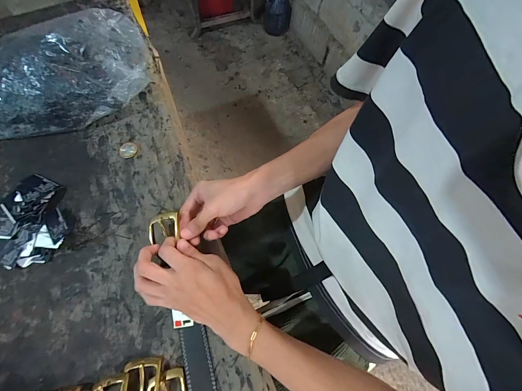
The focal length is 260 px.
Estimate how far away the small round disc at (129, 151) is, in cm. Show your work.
Endpoints: (119, 150), (137, 150)
Actual span ≈ 3.1 cm
Span in the image = 137 − 119 = 18 px
Distance = focal length × actual span / span in the image = 260 × 3.1 / 18 = 44.8 cm
